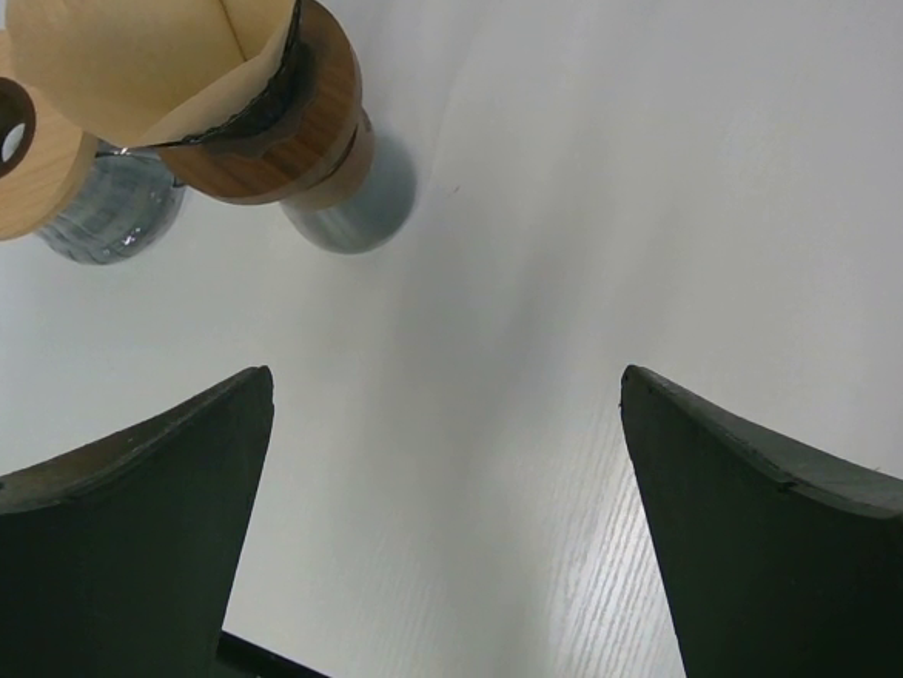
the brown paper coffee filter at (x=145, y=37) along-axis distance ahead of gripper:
14.6 cm
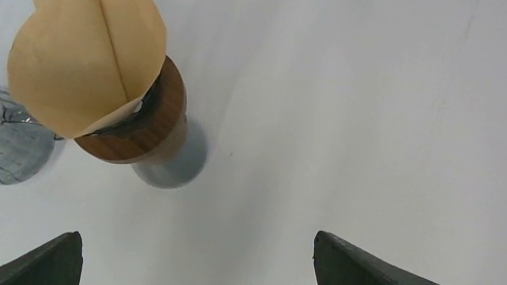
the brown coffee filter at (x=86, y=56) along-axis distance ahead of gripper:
17.4 cm
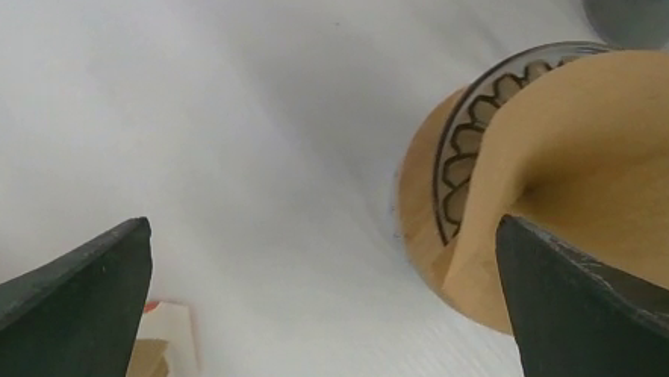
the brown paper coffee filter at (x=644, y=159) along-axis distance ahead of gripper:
7.0 cm
